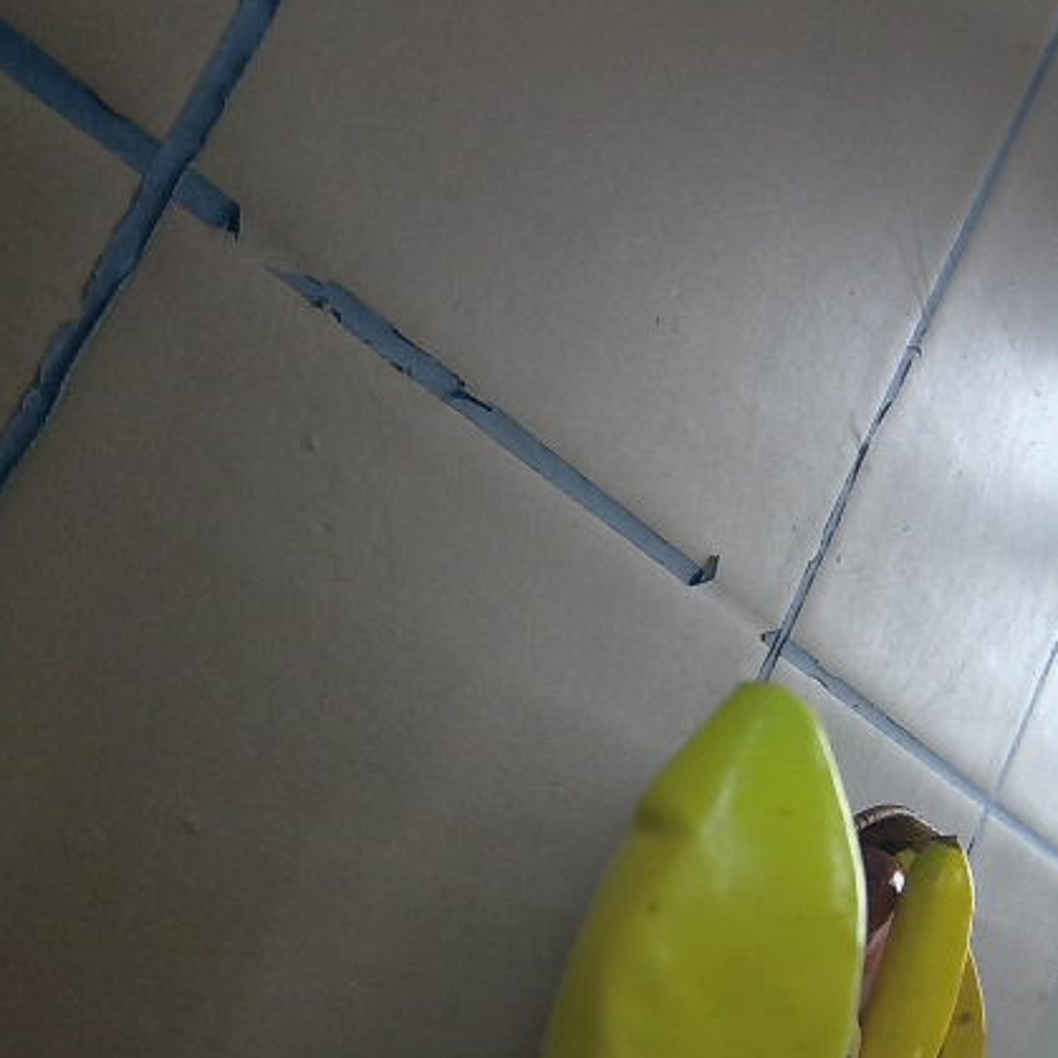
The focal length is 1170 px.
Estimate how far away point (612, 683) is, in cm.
50.9
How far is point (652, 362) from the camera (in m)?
0.473
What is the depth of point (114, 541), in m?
0.323
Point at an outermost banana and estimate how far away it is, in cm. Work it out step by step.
Position in the image: (925, 960)
Edge pixels: (879, 984), (954, 1006)
Apparent size = √((954 − 879)² + (1006 − 984)²) = 78 px
Actual size ≈ 4.2 cm
Distance from the camera = focal length × actual size ÷ apparent size = 1170 × 4.2 ÷ 78 = 63.0 cm
